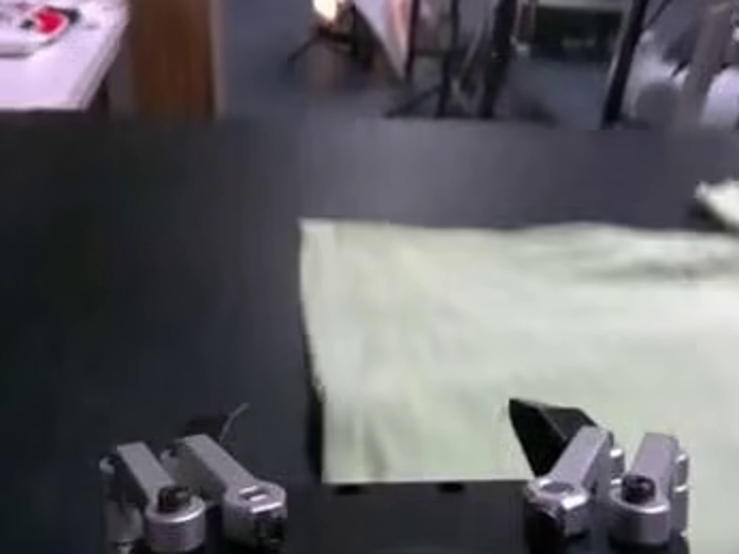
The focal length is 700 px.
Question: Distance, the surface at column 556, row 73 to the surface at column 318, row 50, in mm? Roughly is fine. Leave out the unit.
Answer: 1226

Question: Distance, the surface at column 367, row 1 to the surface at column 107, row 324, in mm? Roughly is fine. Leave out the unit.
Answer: 3004

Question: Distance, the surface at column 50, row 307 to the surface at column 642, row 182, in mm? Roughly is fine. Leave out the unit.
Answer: 475

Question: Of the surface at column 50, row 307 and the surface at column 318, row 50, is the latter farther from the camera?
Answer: Yes.

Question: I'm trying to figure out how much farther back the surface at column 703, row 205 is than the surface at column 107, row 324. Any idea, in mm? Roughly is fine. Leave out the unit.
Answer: 190

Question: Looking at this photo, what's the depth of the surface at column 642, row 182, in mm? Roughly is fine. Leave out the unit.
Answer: 601

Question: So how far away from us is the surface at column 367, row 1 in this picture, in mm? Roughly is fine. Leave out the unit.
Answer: 3100

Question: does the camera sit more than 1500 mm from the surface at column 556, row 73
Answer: Yes.

